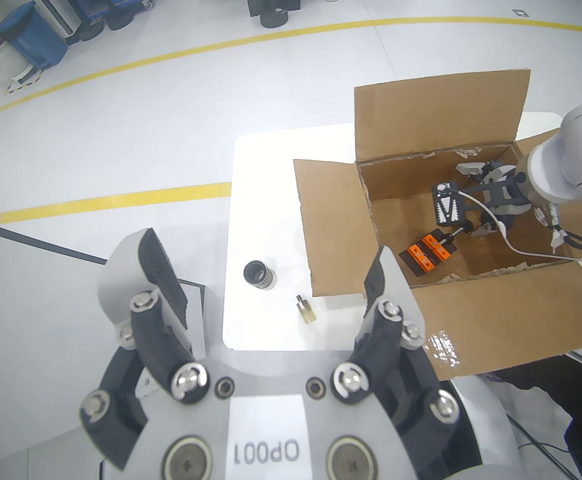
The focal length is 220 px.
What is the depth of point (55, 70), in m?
2.143
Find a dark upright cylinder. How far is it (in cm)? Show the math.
Location: (260, 274)
Opposite edges: (250, 283), (266, 266)
Span in the image = √((266 - 250)² + (283 - 266)²) = 23 px
Real span ≈ 4.7 cm
Depth = focal length · real span / span in the image = 220 · 4.7 / 23 = 45.0 cm
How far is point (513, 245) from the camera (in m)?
0.404
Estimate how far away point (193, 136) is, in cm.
150.0
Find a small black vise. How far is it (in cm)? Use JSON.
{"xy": [426, 255], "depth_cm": 43.7}
